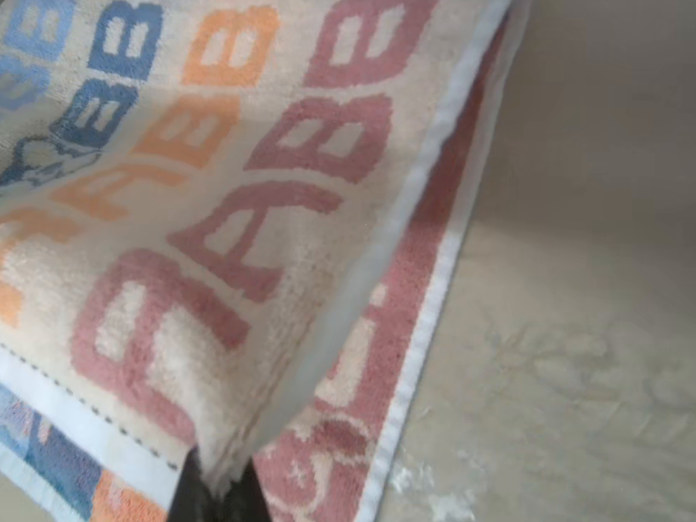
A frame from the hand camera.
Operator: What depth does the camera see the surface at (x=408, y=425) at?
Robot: approximately 19.5 centimetres
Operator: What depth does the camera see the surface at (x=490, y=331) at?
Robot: approximately 18.8 centimetres
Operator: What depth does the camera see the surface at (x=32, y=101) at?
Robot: approximately 21.0 centimetres
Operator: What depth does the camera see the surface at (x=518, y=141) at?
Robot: approximately 18.7 centimetres
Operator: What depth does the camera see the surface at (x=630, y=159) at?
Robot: approximately 17.8 centimetres
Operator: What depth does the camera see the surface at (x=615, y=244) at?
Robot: approximately 17.8 centimetres
